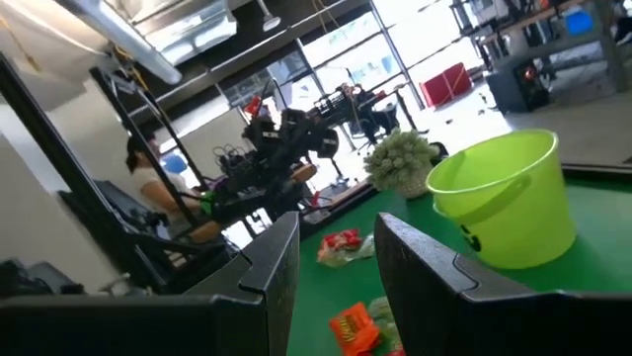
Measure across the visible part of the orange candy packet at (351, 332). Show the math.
True size ≈ 4.6 cm
Edges: (338, 339), (372, 322)
Size in pixels = √((372 - 338)² + (339 - 322)²) = 38 px
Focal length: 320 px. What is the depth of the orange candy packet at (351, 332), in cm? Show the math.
Distance = focal length × true size / size in pixels = 320 × 4.6 / 38 = 38.7 cm
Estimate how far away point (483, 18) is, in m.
3.479
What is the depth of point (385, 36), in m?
4.245
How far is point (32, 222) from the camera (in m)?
3.098
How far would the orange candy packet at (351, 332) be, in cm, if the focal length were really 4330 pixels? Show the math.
Distance = focal length × true size / size in pixels = 4330 × 4.6 / 38 = 524.2 cm
